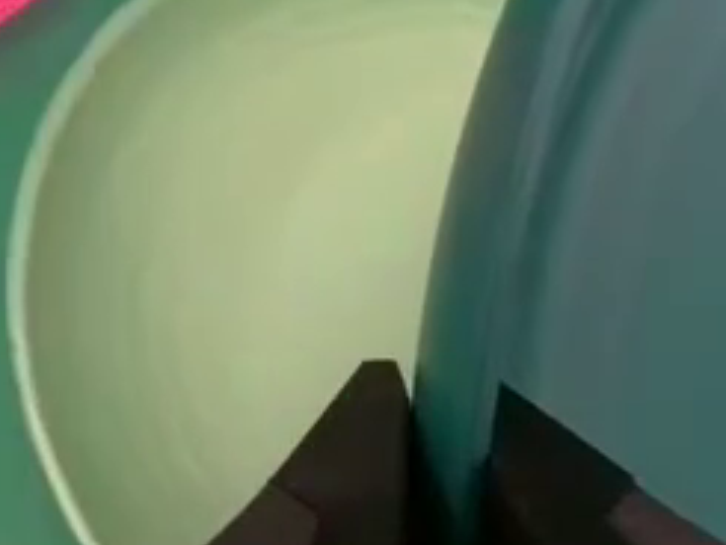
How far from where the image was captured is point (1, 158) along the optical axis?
280 millimetres

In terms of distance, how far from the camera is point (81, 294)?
24.2cm

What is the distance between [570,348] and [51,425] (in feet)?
0.485

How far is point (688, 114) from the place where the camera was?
122 millimetres

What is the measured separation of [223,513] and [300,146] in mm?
107

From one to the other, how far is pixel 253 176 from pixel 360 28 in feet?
0.195

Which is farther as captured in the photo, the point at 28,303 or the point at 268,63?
the point at 268,63

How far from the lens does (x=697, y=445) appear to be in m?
0.130

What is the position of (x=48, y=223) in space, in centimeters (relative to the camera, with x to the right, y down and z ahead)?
(-8.2, -1.3, 24.6)

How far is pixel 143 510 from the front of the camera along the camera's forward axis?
224mm

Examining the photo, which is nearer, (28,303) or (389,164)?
(28,303)

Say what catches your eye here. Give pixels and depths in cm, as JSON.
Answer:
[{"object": "light green plate", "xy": [226, 253], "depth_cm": 26.5}]

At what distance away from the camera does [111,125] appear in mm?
259

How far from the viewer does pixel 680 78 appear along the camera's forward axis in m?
0.120

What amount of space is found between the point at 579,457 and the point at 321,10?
229mm

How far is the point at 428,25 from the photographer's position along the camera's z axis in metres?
0.300

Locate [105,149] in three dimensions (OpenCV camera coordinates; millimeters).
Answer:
(-70, -33, 257)
